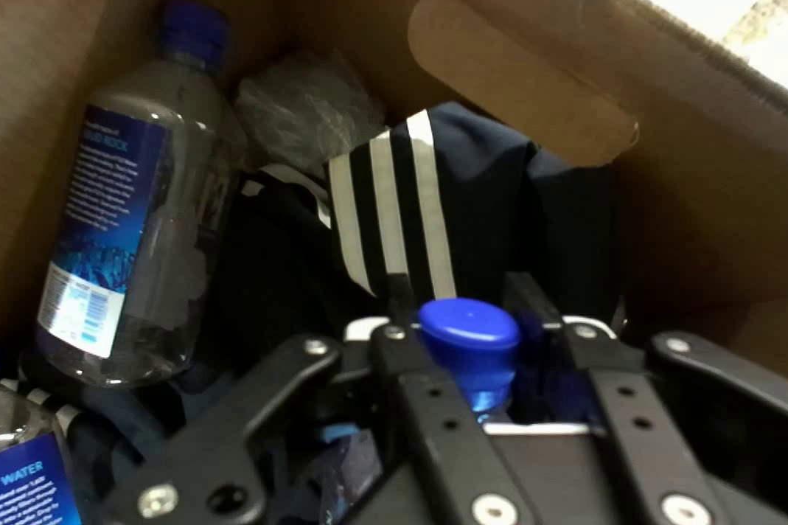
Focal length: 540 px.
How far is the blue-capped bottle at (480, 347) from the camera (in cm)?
15.1
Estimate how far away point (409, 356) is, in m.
0.118
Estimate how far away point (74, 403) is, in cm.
29.0
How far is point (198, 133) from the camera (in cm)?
23.4
